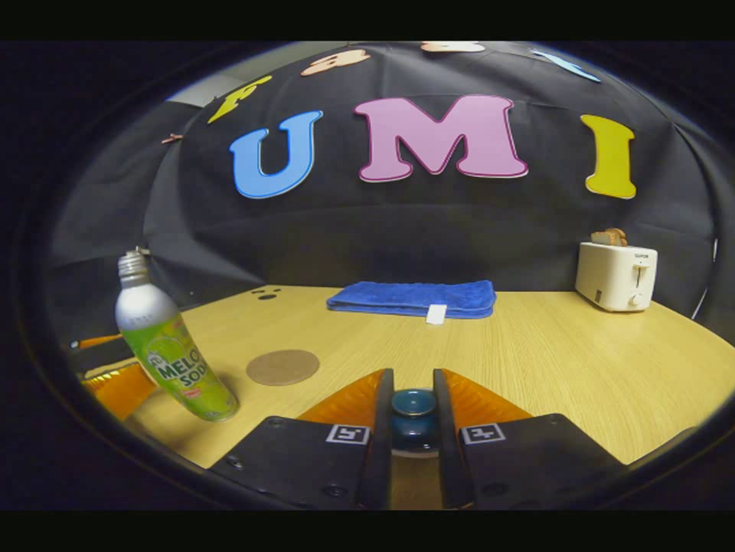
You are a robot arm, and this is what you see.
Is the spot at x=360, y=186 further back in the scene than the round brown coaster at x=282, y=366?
Yes.
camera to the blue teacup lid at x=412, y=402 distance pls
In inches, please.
I'd say 3.9 inches.
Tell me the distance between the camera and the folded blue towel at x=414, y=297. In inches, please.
Approximately 18.5 inches.
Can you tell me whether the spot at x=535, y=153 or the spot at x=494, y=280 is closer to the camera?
The nearer one is the spot at x=535, y=153.
